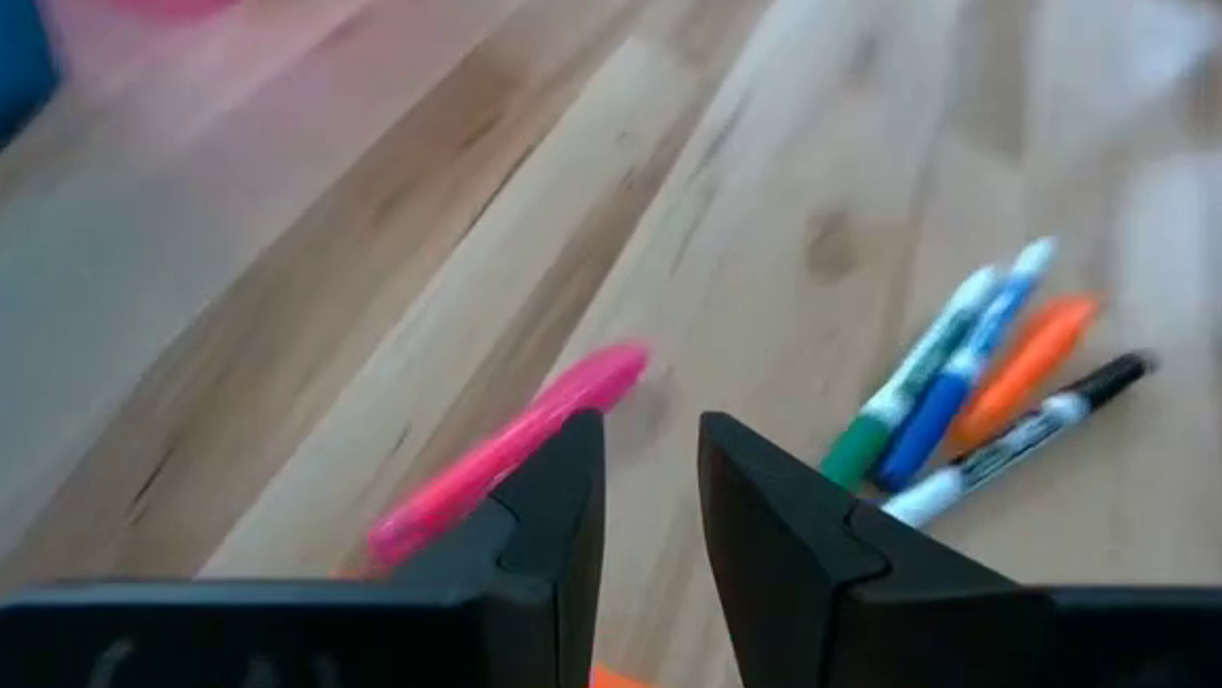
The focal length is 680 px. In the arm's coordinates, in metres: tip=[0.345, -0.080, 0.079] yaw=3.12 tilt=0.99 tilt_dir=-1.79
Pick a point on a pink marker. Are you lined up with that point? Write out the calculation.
Pink marker: at (592, 386)
Going straight down, the gripper lands at: (555, 572)
Gap right in the image ≈ 0.006 m
Gap up in the image ≈ 0.047 m
Image right, in the arm's axes = (cos(yaw), sin(yaw)) = (cos(3.12), sin(3.12)) = (-1.000, 0.022)
Image up, in the arm's axes = (-sin(yaw), cos(yaw)) = (-0.022, -1.000)
Move = gap right × image right + gap up × image up = 0.006 × (-1.000, 0.022) + 0.047 × (-0.022, -1.000) = (-0.007, -0.047) m
Goal = tip + move = (0.345, -0.080) + (-0.007, -0.047) = (0.338, -0.127) m
Distance to move = √((-0.007)² + (-0.047)²) = 0.048 m
Lined up (within 0.02 m)? 0.048 ≥ 0.02, so no
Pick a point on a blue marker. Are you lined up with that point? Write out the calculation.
Blue marker: at (953, 386)
Going straight down, the gripper lands at: (555, 572)
Gap right in the image ≈ 0.121 m
Gap up in the image ≈ 0.060 m
Image right, in the arm's axes = (cos(yaw), sin(yaw)) = (cos(3.12), sin(3.12)) = (-1.000, 0.022)
Image up, in the arm's axes = (-sin(yaw), cos(yaw)) = (-0.022, -1.000)
Move = gap right × image right + gap up × image up = 0.121 × (-1.000, 0.022) + 0.060 × (-0.022, -1.000) = (-0.122, -0.057) m
Goal = tip + move = (0.345, -0.080) + (-0.122, -0.057) = (0.223, -0.137) m
Distance to move = √((-0.122)² + (-0.057)²) = 0.135 m
Lined up (within 0.02 m)? 0.135 ≥ 0.02, so no
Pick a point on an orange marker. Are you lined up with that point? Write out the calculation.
Orange marker: at (1054, 329)
Going straight down, the gripper lands at: (555, 572)
Gap right in the image ≈ 0.171 m
Gap up in the image ≈ 0.090 m
Image right, in the arm's axes = (cos(yaw), sin(yaw)) = (cos(3.12), sin(3.12)) = (-1.000, 0.022)
Image up, in the arm's axes = (-sin(yaw), cos(yaw)) = (-0.022, -1.000)
Move = gap right × image right + gap up × image up = 0.171 × (-1.000, 0.022) + 0.090 × (-0.022, -1.000) = (-0.173, -0.086) m
Goal = tip + move = (0.345, -0.080) + (-0.173, -0.086) = (0.172, -0.166) m
Distance to move = √((-0.173)² + (-0.086)²) = 0.193 m
Lined up (within 0.02 m)? 0.193 ≥ 0.02, so no
